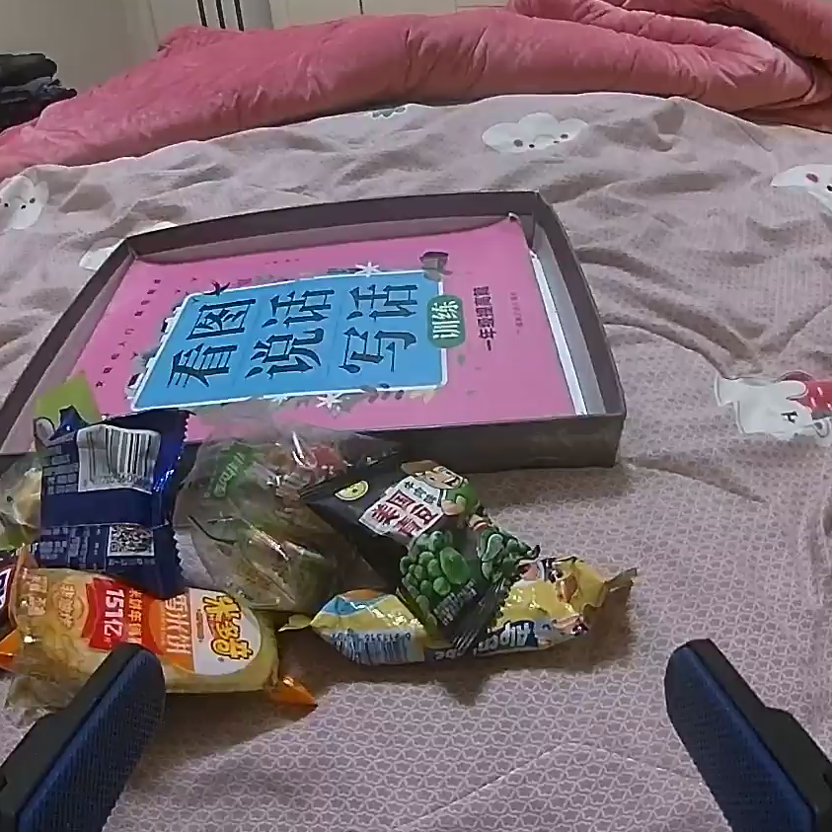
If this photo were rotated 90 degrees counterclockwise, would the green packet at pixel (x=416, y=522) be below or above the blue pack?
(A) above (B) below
(A) above
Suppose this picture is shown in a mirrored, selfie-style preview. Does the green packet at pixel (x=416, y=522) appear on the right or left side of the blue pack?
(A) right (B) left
(B) left
